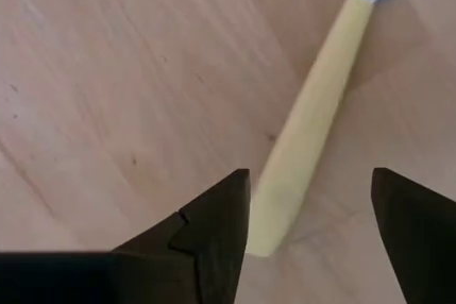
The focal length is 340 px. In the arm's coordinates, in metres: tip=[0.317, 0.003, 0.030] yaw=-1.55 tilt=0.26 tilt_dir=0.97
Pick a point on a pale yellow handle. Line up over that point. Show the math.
Pale yellow handle: pixel (300, 144)
Where the gripper would land: (319, 154)
Gap right in the image ≈ -0.008 m
Gap up in the image ≈ 0.004 m
Image right, in the arm's axes = (cos(yaw), sin(yaw)) = (cos(-1.55), sin(-1.55)) = (0.021, -1.000)
Image up, in the arm's axes = (-sin(yaw), cos(yaw)) = (1.000, 0.021)
Move = gap right · image right + gap up · image up = -0.008 · (0.021, -1.000) + 0.004 · (1.000, 0.021) = (0.004, 0.008) m
New position = tip + move = (0.317, 0.003) + (0.004, 0.008) = (0.321, 0.011) m
Distance to move = √(0.004² + 0.008²) = 0.009 m
Lined up before moving (within 0.02 m)? 0.009 < 0.02, so yes
